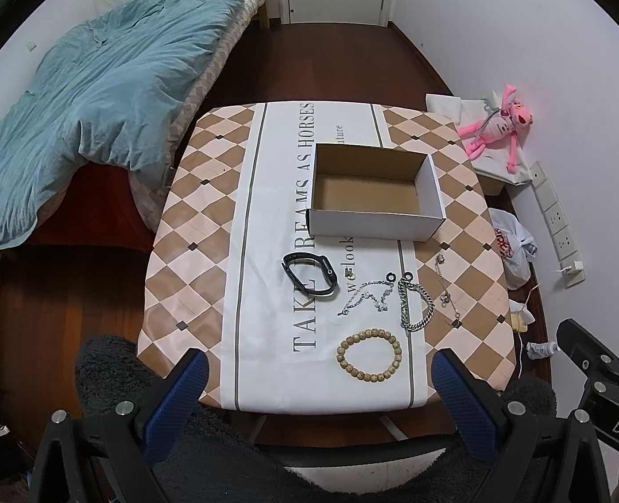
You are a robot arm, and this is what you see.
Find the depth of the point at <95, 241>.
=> Depth: 63.8 cm.
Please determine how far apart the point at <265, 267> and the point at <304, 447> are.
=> They're about 26.9 cm apart.
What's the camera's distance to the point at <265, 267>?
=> 37.2 cm.
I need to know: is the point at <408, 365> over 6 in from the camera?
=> Yes.
